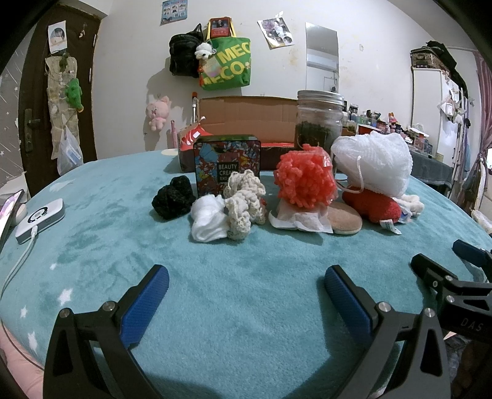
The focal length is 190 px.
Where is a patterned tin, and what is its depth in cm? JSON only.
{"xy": [227, 162], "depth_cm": 18.5}
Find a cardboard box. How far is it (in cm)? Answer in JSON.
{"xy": [246, 118], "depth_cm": 47.6}
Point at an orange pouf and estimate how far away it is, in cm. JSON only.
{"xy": [304, 181], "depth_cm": 13.7}
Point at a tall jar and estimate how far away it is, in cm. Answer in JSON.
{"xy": [318, 121], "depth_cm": 17.3}
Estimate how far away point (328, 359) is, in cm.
6.2
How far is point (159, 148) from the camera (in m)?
1.277
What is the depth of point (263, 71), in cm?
106.0
